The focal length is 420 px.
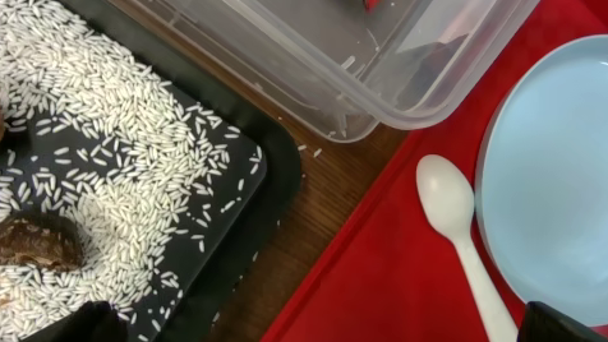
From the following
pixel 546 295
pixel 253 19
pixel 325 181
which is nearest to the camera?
pixel 253 19

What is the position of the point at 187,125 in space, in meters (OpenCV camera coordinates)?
(-0.059, -0.023, 0.213)

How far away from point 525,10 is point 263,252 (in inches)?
6.52

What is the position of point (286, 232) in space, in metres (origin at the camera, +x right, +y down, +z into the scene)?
(-0.009, 0.034, 0.230)

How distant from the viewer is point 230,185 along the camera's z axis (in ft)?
0.723

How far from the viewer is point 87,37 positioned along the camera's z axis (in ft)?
0.660

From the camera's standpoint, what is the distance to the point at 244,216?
222 mm

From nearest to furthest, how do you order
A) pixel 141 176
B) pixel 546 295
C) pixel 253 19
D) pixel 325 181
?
pixel 253 19, pixel 141 176, pixel 325 181, pixel 546 295

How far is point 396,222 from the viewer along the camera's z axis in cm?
24.3

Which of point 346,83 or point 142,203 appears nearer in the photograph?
point 346,83

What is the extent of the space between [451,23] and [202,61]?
0.119 m

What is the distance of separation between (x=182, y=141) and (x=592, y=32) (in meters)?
0.270

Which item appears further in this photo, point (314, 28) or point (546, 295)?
point (546, 295)

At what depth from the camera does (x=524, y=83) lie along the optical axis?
24.5cm

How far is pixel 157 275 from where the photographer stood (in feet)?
0.704

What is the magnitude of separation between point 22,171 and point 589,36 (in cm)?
34.1

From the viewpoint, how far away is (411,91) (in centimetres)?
14.6

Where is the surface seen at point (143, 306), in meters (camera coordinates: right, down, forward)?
(-0.082, 0.070, 0.214)

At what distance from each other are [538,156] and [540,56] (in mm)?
64

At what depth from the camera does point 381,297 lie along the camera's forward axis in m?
0.244

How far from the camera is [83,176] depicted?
0.204m

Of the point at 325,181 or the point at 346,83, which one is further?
the point at 325,181

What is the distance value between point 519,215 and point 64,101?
0.264 meters
